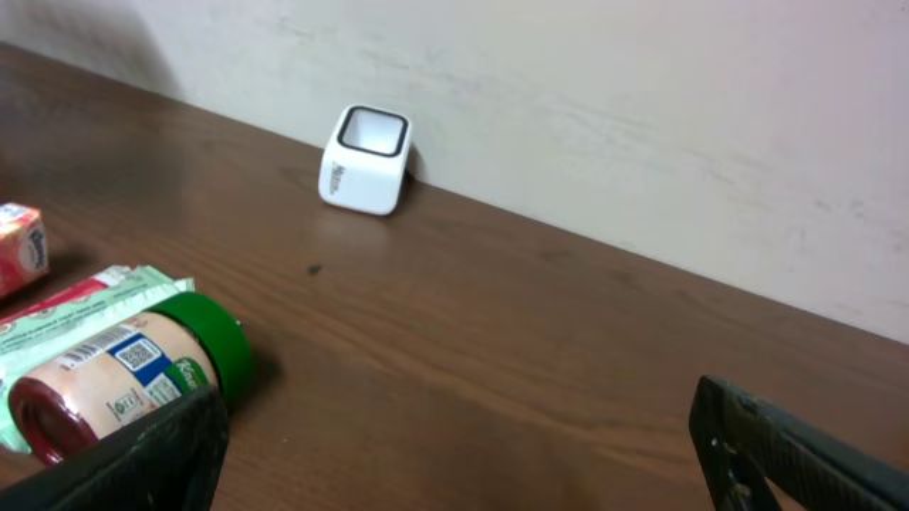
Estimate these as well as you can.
Q1. Which side of the orange Kleenex tissue pack, left or right in the camera view, faces away from the jar?
A1. left

Q2. Would a block dropped immediately to the image-right of the jar crowd the space between the jar and the orange Kleenex tissue pack?
A2. no

